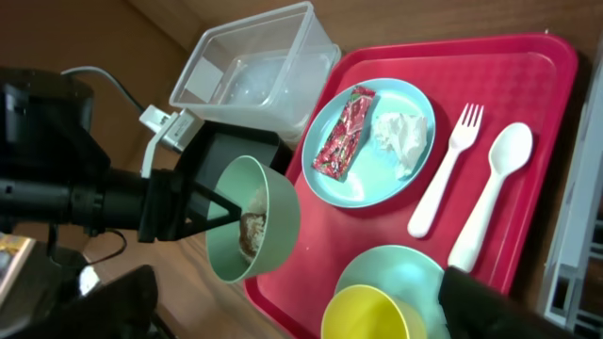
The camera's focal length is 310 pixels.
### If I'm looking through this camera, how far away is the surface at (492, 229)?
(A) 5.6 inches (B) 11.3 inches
B

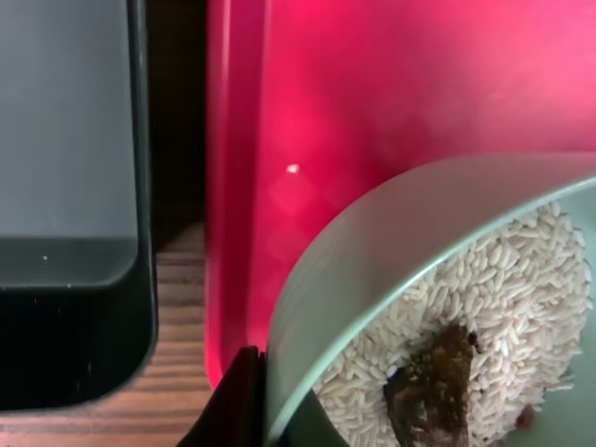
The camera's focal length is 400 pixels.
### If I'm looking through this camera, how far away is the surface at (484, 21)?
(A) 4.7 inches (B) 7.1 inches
A

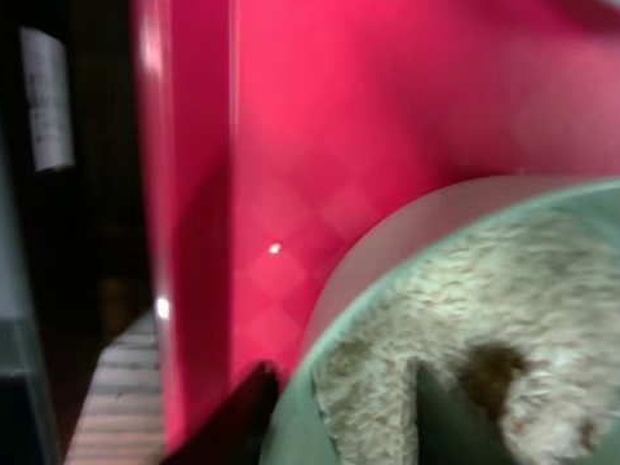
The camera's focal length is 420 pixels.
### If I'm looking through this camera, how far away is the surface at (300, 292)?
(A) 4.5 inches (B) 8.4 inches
A

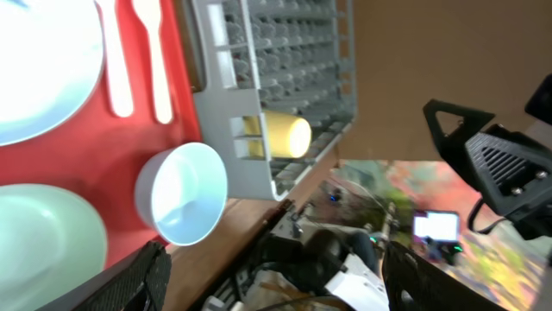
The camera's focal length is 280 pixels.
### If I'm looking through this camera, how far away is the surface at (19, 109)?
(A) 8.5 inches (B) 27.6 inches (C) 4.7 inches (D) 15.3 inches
A

